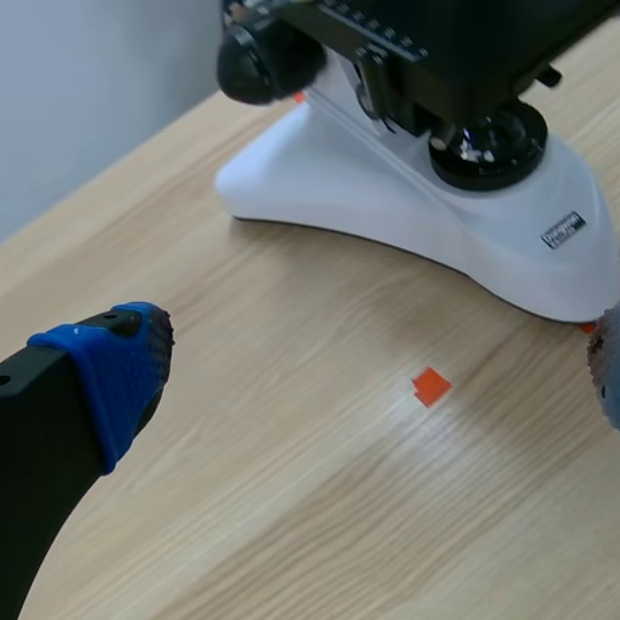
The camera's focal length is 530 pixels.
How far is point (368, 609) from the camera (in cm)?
26.9
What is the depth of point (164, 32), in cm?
131.9
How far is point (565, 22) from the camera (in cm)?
19.5
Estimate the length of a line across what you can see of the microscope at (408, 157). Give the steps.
True span ≈ 23.8 cm
Opposite edges: (235, 156), (583, 160)
Apparent span = √((583 - 235)² + (160 - 156)²) = 348 px
